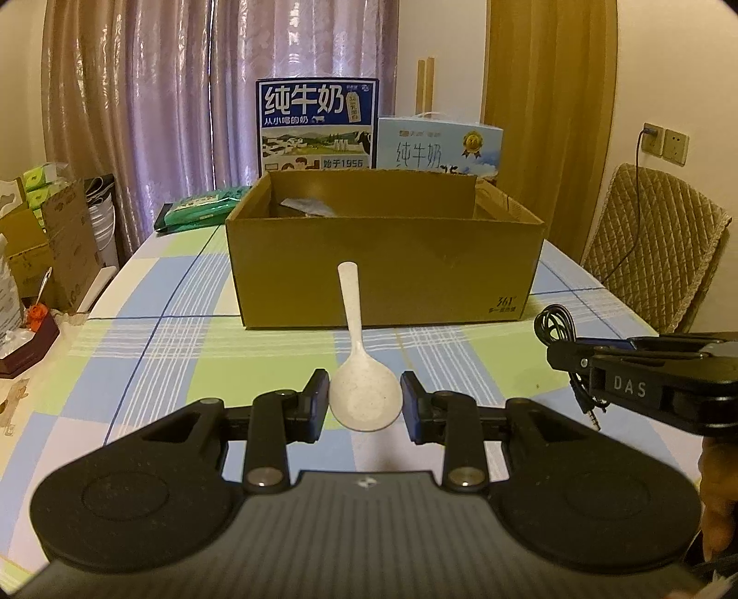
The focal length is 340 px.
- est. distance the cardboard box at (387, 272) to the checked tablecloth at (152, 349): 0.274m
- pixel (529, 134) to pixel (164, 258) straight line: 0.909m
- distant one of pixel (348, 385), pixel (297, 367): Pixel (297, 367)
